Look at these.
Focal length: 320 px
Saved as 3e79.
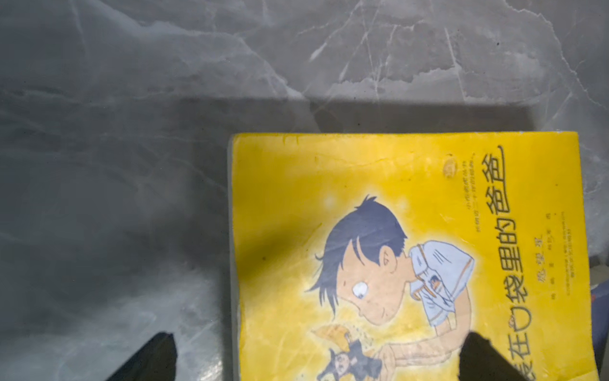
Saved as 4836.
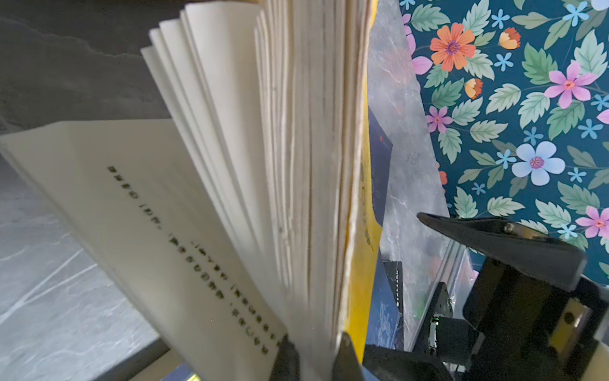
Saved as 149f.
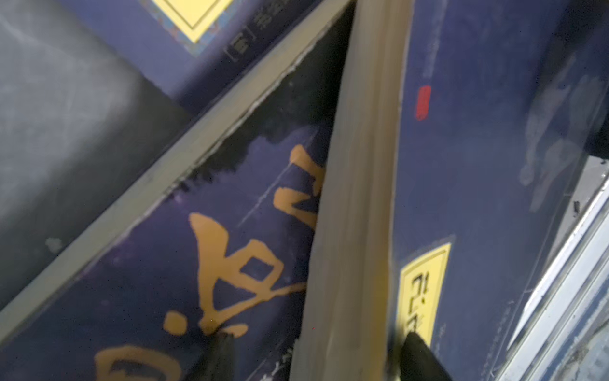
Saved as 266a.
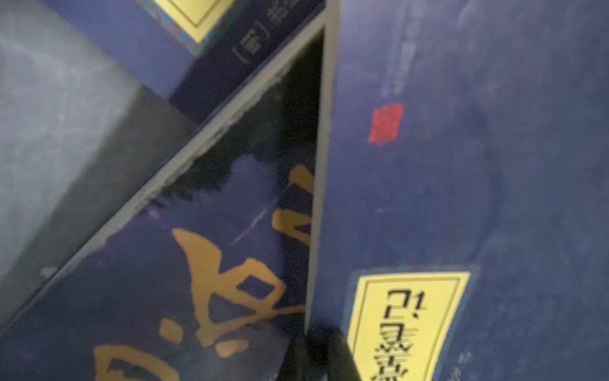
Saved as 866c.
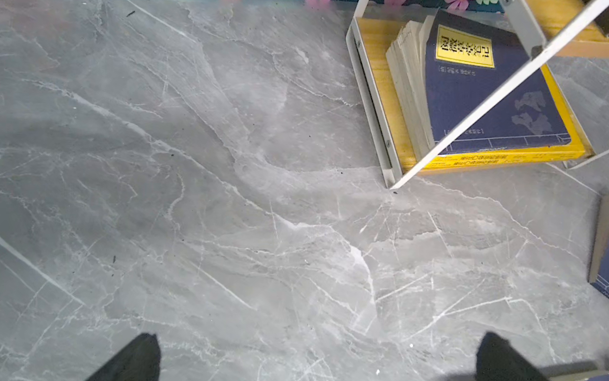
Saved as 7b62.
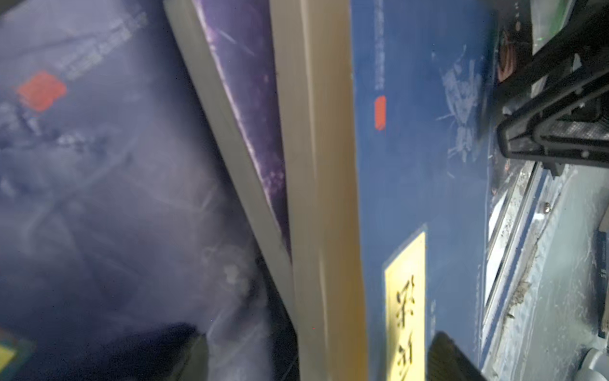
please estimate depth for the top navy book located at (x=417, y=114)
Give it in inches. Close to 3.9 inches.
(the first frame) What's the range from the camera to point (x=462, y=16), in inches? 7.0 inches, roughly.
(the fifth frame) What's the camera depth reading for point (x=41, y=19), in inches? Point (x=41, y=19) sits about 13.2 inches away.
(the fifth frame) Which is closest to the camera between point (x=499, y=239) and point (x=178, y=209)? Pretty sure it's point (x=178, y=209).
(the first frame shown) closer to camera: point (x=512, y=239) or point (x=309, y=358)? The closer one is point (x=309, y=358).
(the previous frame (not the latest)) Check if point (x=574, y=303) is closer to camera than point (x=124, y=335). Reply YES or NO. NO
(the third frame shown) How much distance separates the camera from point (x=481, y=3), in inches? Point (x=481, y=3) sits about 2.9 inches away.
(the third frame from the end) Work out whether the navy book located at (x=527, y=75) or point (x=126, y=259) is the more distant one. Point (x=126, y=259) sits farther back.
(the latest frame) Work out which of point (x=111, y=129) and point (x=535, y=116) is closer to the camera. That would be point (x=111, y=129).
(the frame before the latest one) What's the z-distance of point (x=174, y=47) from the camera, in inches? About 14.1 inches.
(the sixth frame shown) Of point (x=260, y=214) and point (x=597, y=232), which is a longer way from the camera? Point (x=597, y=232), it's more distant.
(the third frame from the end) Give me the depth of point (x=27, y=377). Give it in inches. It's about 3.5 inches away.
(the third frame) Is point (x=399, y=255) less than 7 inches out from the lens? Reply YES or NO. YES
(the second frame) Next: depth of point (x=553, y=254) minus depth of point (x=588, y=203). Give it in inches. Roughly -17.8 inches.
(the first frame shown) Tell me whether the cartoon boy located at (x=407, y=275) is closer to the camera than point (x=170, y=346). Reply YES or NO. NO
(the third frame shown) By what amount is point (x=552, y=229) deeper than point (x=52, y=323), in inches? Looks like 2.9 inches.
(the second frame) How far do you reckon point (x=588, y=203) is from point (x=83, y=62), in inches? Best guess: 31.8 inches.
